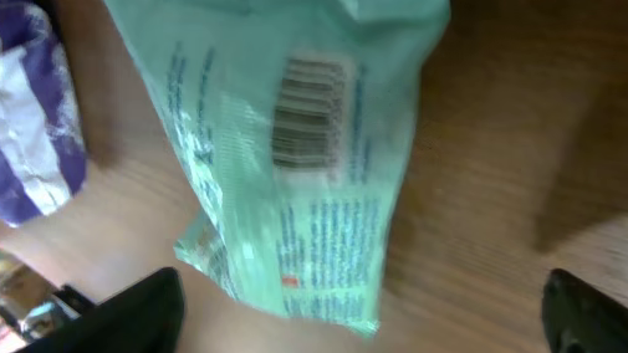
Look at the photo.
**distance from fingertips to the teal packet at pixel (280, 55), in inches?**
2.2 in from the fingertips.

